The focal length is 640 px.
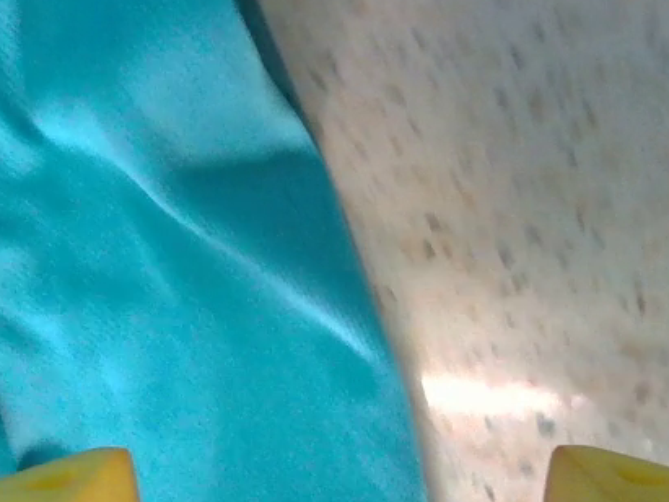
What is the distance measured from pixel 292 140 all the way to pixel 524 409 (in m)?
0.07

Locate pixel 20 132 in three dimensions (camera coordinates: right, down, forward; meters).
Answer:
(-0.072, -0.027, 0.144)

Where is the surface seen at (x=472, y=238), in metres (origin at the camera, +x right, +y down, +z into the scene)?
(0.025, -0.002, 0.117)

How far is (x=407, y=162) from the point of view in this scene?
11.8cm

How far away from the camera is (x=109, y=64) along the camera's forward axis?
0.436 ft

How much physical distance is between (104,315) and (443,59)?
9.6 cm

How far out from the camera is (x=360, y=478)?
136 mm

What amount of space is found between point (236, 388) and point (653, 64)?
0.10 m

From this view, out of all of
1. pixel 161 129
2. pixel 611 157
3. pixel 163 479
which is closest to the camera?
pixel 611 157

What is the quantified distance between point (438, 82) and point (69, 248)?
0.306 ft

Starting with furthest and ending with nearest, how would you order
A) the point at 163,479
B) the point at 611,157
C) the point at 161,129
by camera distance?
1. the point at 163,479
2. the point at 161,129
3. the point at 611,157

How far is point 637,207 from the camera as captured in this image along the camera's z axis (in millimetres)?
106

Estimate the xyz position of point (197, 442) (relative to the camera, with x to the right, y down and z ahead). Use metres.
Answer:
(-0.032, 0.045, 0.149)

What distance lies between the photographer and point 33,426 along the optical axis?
16.6 cm

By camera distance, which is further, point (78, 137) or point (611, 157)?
point (78, 137)

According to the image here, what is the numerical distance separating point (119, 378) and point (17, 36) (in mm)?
81

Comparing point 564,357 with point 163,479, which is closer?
point 564,357

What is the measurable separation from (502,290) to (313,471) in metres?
0.06

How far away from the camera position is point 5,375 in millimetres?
164

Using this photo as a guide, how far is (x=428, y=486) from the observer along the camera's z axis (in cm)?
13.2

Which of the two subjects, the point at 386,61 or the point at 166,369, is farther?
the point at 166,369

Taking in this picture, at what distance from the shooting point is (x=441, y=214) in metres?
0.12

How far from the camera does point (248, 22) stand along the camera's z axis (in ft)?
0.40
